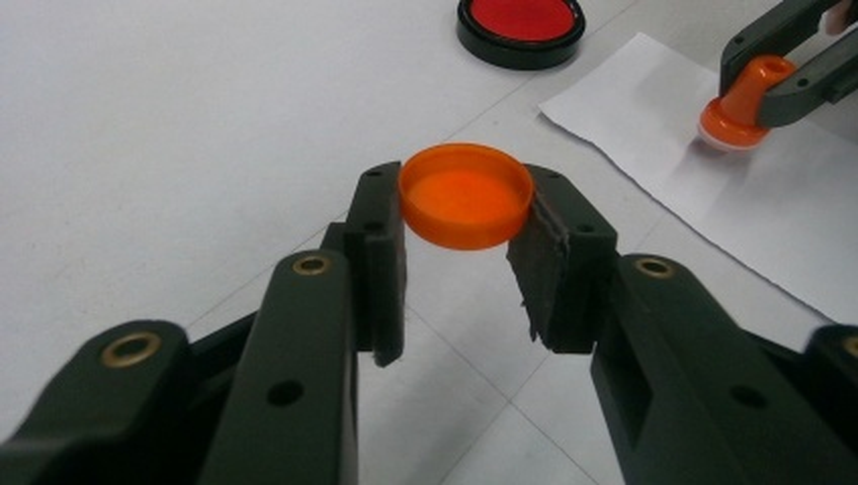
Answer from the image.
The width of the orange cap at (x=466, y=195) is 2.9 cm.
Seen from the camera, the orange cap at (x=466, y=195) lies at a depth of 9.8 cm.
